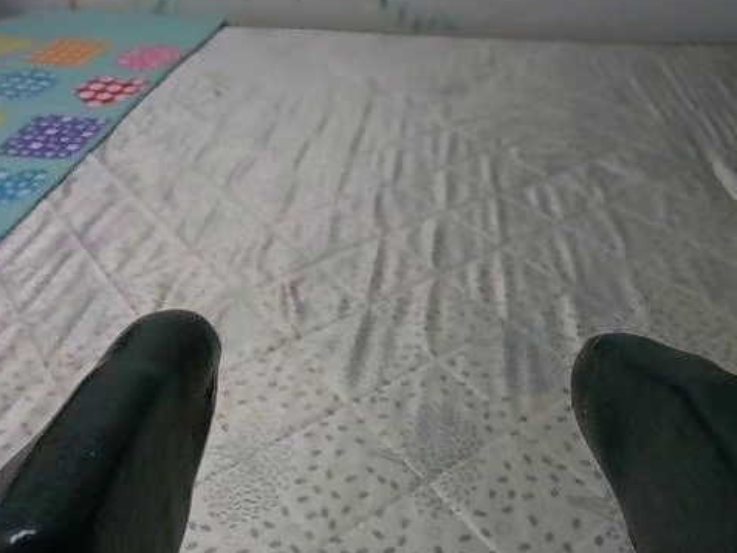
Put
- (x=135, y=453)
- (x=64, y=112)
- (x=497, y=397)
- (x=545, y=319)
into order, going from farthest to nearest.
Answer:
(x=64, y=112) → (x=545, y=319) → (x=497, y=397) → (x=135, y=453)

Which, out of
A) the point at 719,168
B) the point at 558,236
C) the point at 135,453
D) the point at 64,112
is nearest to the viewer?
the point at 135,453

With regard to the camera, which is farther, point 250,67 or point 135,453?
point 250,67

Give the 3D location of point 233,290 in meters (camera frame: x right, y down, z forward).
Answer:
(-0.144, 0.016, 0.669)

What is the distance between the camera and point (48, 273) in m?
0.694

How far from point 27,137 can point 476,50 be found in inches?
33.44

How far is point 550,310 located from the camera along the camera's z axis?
2.131 feet

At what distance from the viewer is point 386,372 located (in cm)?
57.4

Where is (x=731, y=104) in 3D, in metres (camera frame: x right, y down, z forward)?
(0.611, -0.288, 1.077)

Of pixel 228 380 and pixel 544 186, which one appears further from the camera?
pixel 544 186

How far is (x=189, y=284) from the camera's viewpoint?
0.676 meters

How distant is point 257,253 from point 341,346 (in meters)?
0.184

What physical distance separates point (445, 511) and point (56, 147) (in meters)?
0.799

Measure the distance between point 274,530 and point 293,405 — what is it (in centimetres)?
12.0

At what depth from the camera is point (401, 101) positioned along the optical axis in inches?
42.56

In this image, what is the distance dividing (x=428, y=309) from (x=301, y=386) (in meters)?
0.163

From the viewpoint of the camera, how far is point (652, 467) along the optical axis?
0.260 ft

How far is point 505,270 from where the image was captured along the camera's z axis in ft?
2.304

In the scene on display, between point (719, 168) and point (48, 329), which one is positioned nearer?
point (48, 329)

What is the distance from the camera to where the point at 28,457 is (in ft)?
0.208

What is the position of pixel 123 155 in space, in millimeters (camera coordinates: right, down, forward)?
(-359, -176, 923)

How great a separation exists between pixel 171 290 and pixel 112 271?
8.1cm

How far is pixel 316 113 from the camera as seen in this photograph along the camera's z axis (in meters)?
1.034
